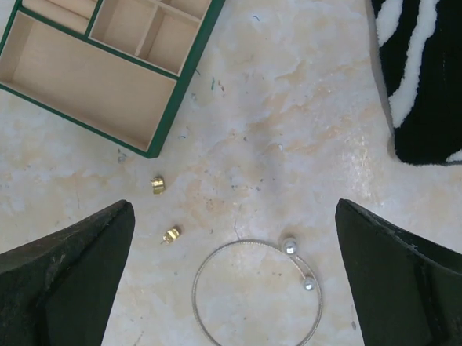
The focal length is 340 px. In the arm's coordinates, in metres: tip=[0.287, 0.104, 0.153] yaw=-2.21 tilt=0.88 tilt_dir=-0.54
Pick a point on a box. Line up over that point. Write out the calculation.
Box: pixel (110, 27)
Where the gripper would land: (257, 185)
Offset right in the picture: about -0.124 m
Offset up in the picture: about 0.133 m
Picture right, in the arm's axes = (cos(yaw), sin(yaw)) = (cos(-2.21), sin(-2.21)) = (-0.597, -0.803)
Picture up, in the arm's axes = (-sin(yaw), cos(yaw)) = (0.803, -0.597)
Move = offset right * picture right + offset up * picture up = -0.124 * (-0.597, -0.803) + 0.133 * (0.803, -0.597) = (0.181, 0.020) m
Target = tip + move = (0.287, 0.104) + (0.181, 0.020) = (0.468, 0.124) m
Length of the move = sqrt(0.181^2 + 0.020^2) = 0.182 m
Lined up before the move (within 0.02 m)? 0.182 >= 0.02, so no
